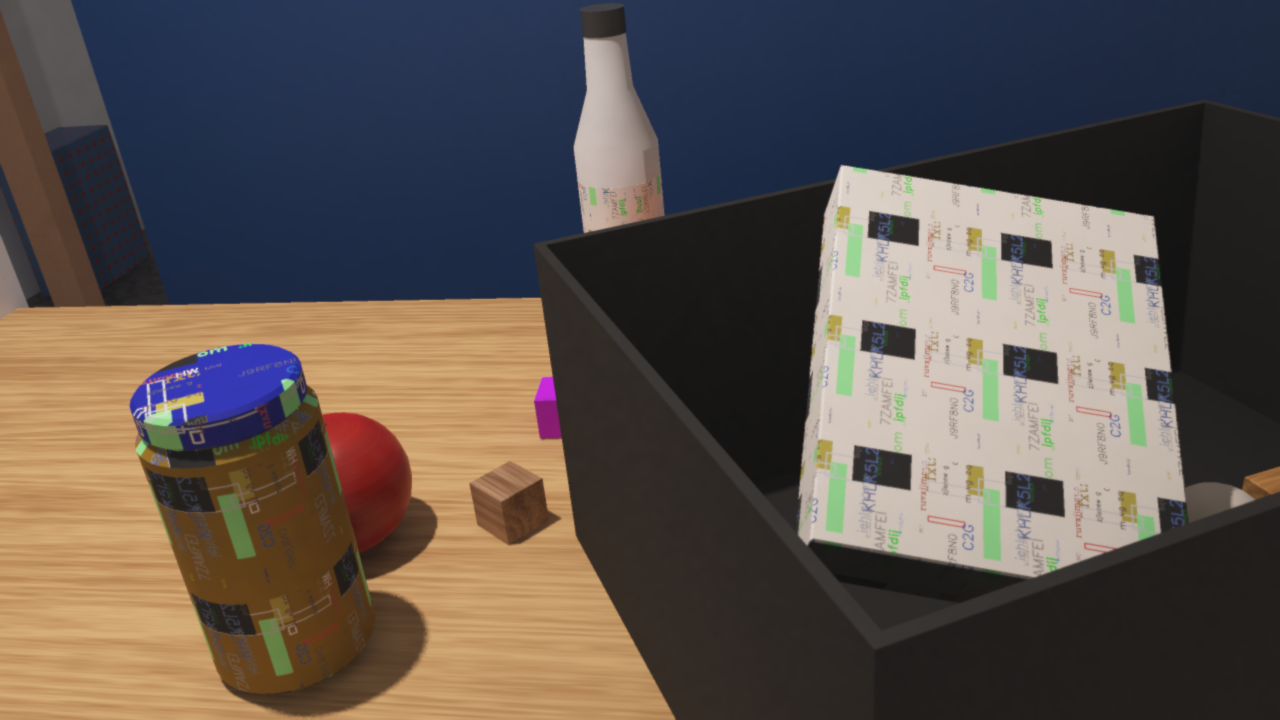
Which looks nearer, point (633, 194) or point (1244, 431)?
point (1244, 431)

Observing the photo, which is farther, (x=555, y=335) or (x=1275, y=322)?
(x=1275, y=322)

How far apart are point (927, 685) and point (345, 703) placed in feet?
1.023

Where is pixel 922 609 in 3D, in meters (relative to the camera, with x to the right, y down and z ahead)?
(0.132, 0.117, 0.496)

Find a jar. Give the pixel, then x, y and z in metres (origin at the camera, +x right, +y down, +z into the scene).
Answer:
(255, 515), at (-0.160, 0.065, 0.440)

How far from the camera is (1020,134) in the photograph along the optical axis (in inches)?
38.24

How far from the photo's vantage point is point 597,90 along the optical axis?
721mm

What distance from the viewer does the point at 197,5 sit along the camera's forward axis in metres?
1.033

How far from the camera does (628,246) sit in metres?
0.510

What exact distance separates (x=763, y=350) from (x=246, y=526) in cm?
27.1

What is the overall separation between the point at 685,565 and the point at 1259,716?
7.22 inches

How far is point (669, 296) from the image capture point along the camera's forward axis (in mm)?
530

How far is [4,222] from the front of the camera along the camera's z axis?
10.964 ft

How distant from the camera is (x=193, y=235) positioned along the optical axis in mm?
1156

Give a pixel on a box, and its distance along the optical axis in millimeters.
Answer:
(983,388), 381 millimeters

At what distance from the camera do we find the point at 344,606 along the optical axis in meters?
0.486

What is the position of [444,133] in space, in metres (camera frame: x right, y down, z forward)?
(-0.195, -0.226, 1.056)

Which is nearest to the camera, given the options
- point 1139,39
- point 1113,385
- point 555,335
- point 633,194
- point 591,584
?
point 1113,385

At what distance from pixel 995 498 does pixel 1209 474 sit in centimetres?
28.0
